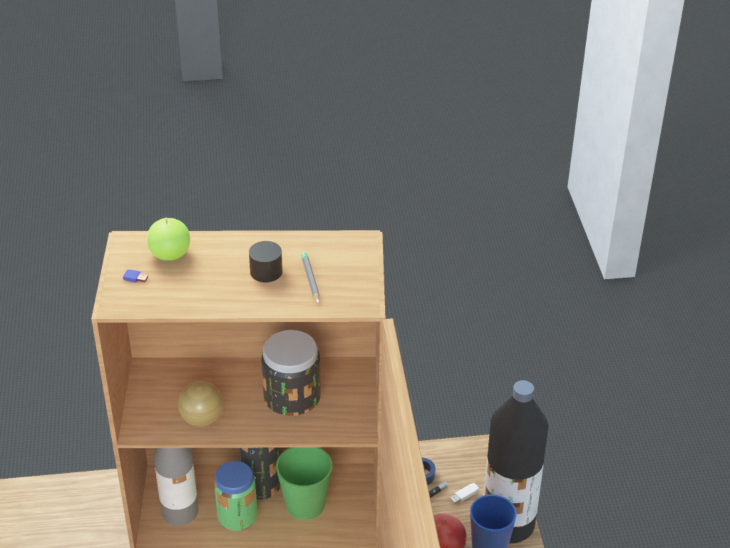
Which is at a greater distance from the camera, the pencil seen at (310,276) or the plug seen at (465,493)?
plug
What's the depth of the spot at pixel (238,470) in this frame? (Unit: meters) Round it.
2.2
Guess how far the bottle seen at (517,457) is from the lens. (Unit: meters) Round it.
2.1
